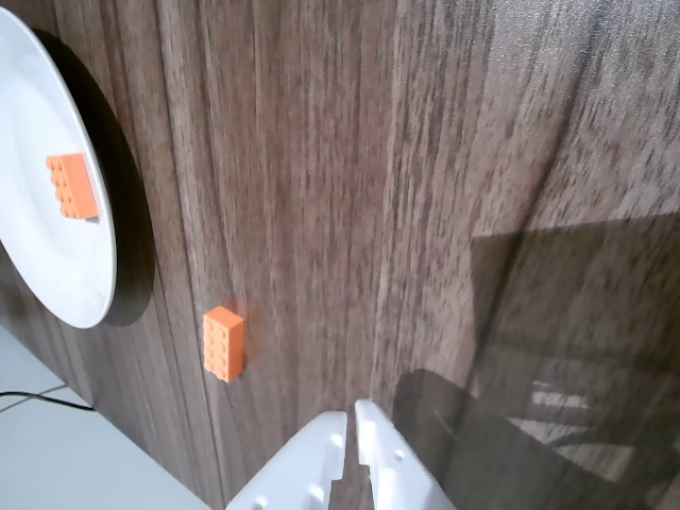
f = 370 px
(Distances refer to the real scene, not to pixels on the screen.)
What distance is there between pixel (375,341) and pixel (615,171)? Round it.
Approx. 9 centimetres

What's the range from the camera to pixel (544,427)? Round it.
Approx. 11 centimetres

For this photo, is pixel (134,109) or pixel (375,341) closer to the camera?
Pixel (375,341)

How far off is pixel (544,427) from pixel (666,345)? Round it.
Approx. 4 centimetres

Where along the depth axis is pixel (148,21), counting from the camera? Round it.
Approx. 16 centimetres

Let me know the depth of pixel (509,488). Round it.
Approx. 13 centimetres

